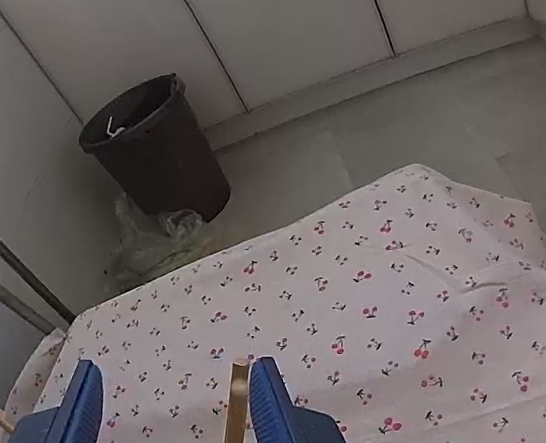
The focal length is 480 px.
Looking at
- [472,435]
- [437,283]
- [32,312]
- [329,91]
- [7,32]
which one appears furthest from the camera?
[329,91]

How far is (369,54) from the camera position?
3.722ft

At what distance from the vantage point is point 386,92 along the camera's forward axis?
47.24 inches

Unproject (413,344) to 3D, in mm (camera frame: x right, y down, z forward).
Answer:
(119, 98, 379)

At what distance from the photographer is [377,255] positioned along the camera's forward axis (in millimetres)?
469

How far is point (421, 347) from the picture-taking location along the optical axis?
0.374 metres

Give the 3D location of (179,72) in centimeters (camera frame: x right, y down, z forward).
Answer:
(-21.6, -36.6, 112.0)

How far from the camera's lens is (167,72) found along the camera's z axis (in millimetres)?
1116

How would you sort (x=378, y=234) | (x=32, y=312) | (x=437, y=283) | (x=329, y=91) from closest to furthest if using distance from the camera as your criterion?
(x=437, y=283) → (x=378, y=234) → (x=32, y=312) → (x=329, y=91)

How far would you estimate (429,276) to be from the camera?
42.6cm

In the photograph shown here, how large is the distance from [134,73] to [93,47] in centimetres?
12.1

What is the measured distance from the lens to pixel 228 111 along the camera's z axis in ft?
3.965

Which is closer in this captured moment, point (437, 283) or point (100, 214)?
point (437, 283)

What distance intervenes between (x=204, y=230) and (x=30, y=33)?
0.649m

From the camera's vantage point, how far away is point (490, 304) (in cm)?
38.1

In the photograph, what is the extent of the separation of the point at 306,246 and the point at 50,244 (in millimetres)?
613

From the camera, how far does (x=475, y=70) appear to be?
44.13 inches

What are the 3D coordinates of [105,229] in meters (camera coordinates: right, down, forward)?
(-0.403, 0.017, 1.116)

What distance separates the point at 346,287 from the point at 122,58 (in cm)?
88.4

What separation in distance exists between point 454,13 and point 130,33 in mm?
791

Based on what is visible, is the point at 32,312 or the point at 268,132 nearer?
the point at 32,312

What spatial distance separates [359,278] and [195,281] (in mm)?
192
